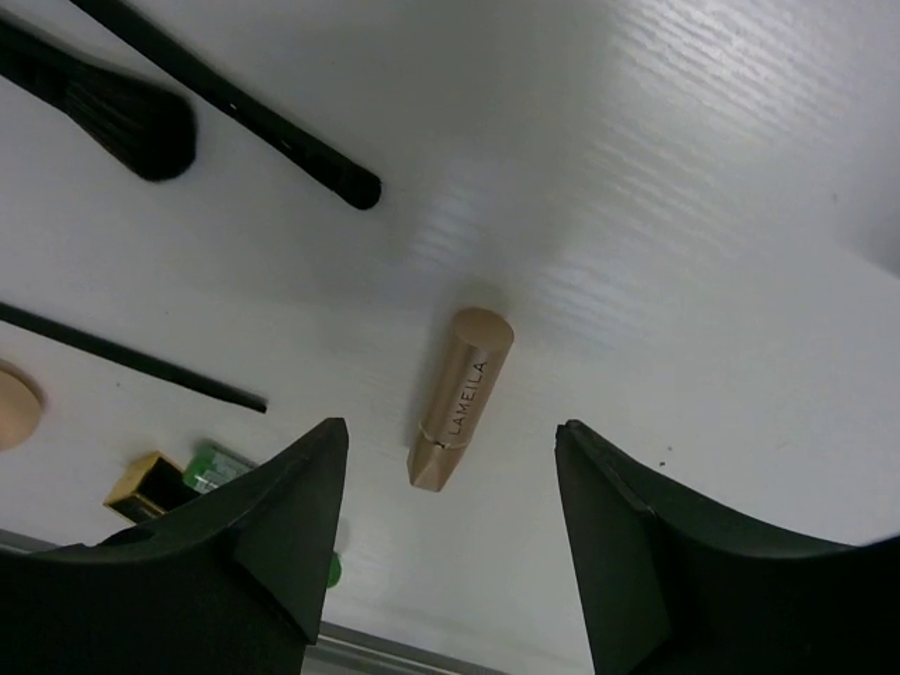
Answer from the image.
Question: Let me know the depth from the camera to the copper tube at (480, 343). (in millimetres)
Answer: The camera sees the copper tube at (480, 343) at a depth of 172 millimetres.

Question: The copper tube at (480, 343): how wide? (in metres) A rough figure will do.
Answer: The copper tube at (480, 343) measures 0.02 metres across.

